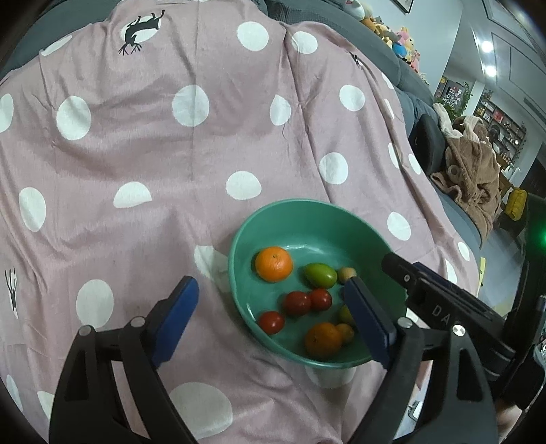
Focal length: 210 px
Input: Work out whether the spot at (253, 385) or the spot at (423, 180) is the more distant one.
Output: spot at (423, 180)
Input: Work out whether the spot at (160, 318) or the spot at (261, 268) is the more distant one.
Output: spot at (261, 268)
Input: Work out whether the spot at (222, 363) or the spot at (207, 202) is the more distant one.
Output: spot at (207, 202)
